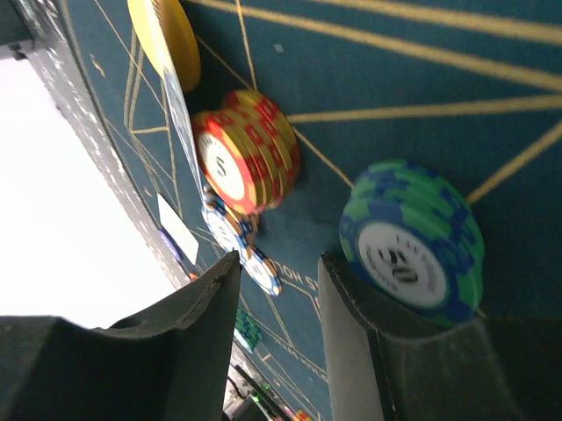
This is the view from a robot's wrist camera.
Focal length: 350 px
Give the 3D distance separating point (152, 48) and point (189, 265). approx. 31.3 centimeters
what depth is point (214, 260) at approx. 31.6 centimeters
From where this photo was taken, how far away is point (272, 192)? approx. 12.2 centimeters
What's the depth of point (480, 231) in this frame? approx. 8.4 centimeters
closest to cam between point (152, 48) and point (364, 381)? point (364, 381)
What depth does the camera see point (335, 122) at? approx. 10.2 centimeters
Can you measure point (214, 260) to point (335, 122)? approx. 23.8 centimeters
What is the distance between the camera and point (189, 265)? approx. 43.1 centimeters
